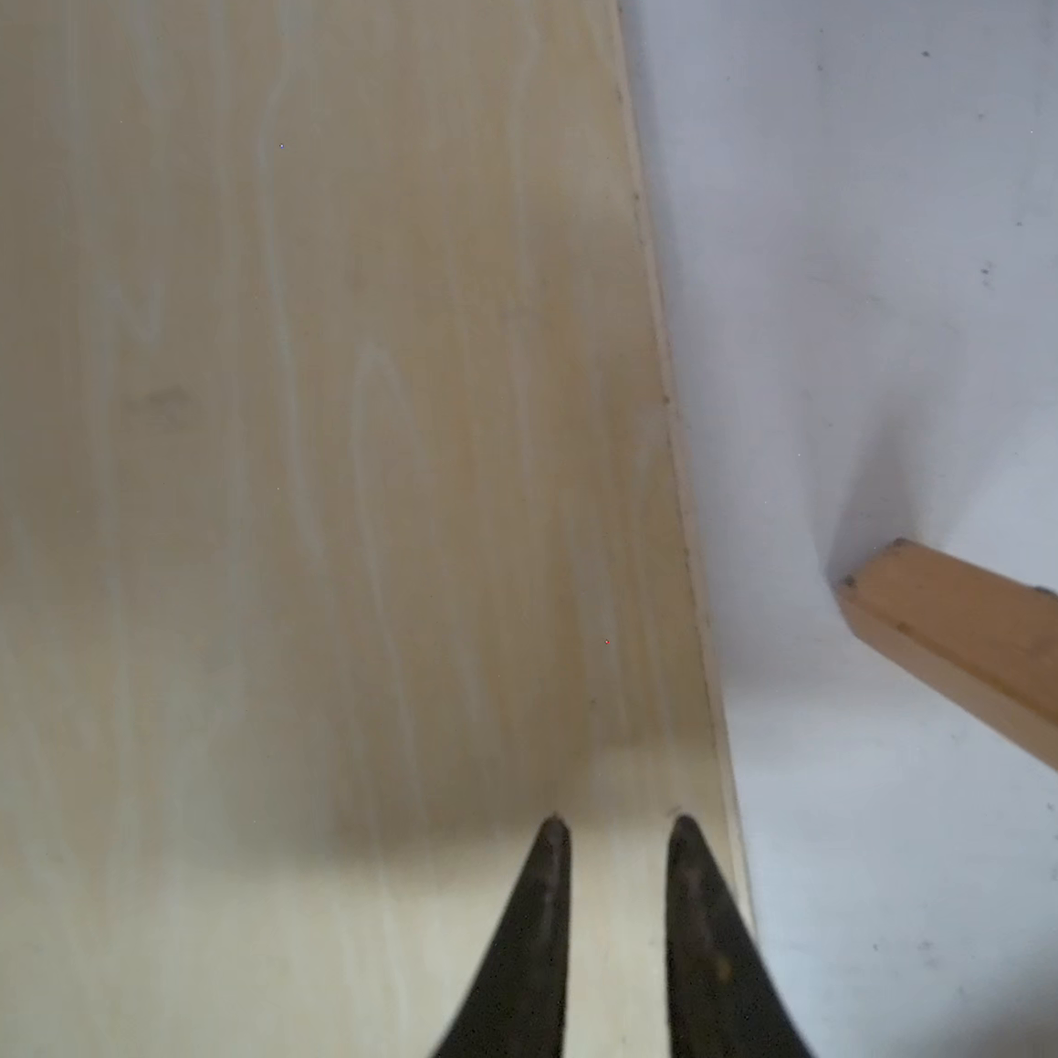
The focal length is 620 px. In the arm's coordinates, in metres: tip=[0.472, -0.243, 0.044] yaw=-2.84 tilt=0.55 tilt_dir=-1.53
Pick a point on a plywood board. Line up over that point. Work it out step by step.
Plywood board: pixel (218, 581)
Where the gripper would land: (593, 779)
Error right in the picture ≈ -0.066 m
Error up in the picture ≈ 0.038 m
Picture right, in the arm's axes = (cos(yaw), sin(yaw)) = (cos(-2.84), sin(-2.84)) = (-0.955, -0.297)
Picture up, in the arm's axes = (-sin(yaw), cos(yaw)) = (0.297, -0.955)
Move = error right × picture right + error up × picture up = -0.066 × (-0.955, -0.297) + 0.038 × (0.297, -0.955) = (0.074, -0.017) m
Target = tip + move = (0.472, -0.243) + (0.074, -0.017) = (0.546, -0.260) m
Distance to move = √(0.074² + (-0.017)²) = 0.076 m
Lined up to begin with (within 0.02 m)? 0.076 ≥ 0.02, so no
